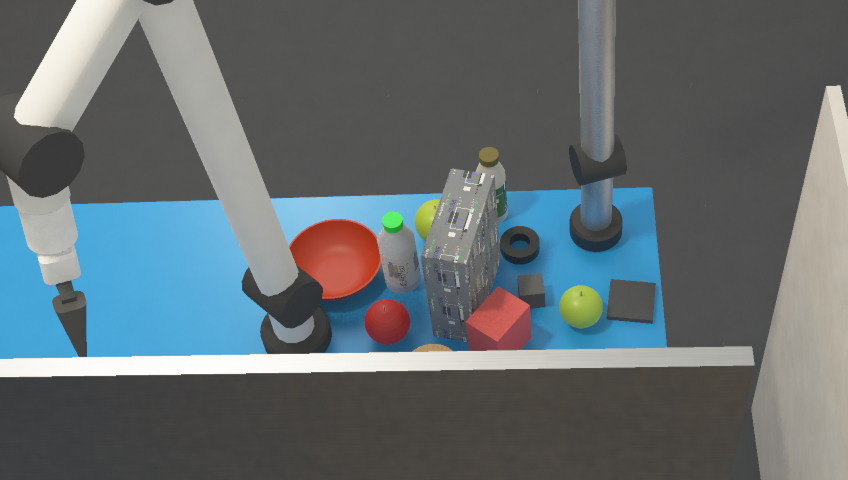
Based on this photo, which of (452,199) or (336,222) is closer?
(452,199)

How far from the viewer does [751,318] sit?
2.71 meters

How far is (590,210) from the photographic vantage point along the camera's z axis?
74.01 inches

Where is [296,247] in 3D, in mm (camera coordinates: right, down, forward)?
(-199, 12, 1955)

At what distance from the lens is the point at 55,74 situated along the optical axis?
4.179 feet

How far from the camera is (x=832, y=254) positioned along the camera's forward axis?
1.81 meters

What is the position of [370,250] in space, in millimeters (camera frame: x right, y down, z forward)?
(-84, 16, 1953)

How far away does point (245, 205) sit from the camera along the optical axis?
1.57m

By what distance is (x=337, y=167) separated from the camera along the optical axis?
10.098ft

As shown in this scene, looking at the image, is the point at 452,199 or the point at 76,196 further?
the point at 76,196

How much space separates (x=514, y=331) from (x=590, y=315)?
118mm

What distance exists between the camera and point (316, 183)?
3.05 metres

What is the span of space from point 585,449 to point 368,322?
641mm

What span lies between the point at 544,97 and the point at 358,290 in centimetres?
140.5

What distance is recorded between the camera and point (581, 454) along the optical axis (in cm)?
125.7

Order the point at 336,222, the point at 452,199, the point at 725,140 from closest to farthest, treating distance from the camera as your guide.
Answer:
the point at 452,199
the point at 336,222
the point at 725,140

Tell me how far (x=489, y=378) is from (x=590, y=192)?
0.75 m
